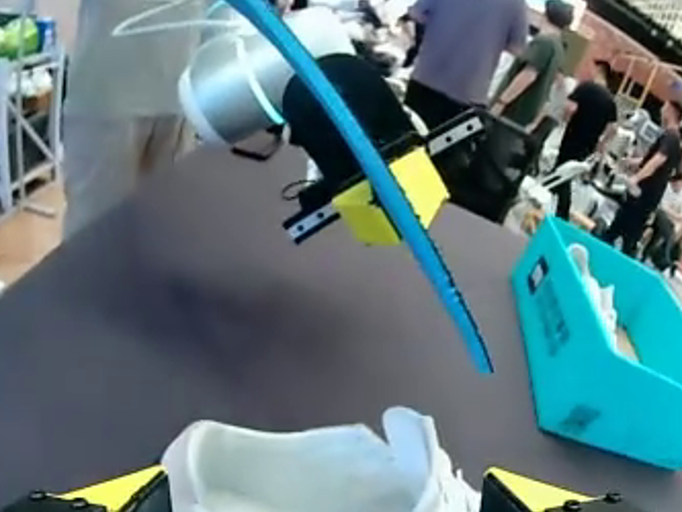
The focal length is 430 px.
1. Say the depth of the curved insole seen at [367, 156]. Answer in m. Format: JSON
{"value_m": 0.140}
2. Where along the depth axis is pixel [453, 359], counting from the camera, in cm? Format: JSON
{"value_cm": 51.6}
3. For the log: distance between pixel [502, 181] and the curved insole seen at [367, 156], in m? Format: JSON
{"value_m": 1.780}
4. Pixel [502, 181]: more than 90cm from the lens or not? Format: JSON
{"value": true}
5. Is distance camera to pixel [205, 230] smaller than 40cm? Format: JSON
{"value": false}
